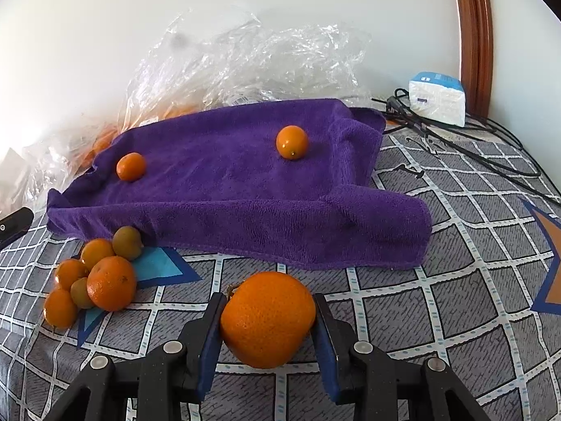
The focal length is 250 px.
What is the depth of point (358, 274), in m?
0.141
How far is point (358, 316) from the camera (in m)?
0.122
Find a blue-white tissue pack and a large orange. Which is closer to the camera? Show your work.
Blue-white tissue pack: pixel (436, 95), depth ~ 25.1 cm
Large orange: pixel (268, 315), depth ~ 9.0 cm
Depths: 9.0 < 25.1
Answer: large orange
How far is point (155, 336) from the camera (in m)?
0.135
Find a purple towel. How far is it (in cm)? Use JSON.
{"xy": [218, 189], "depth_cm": 22.0}
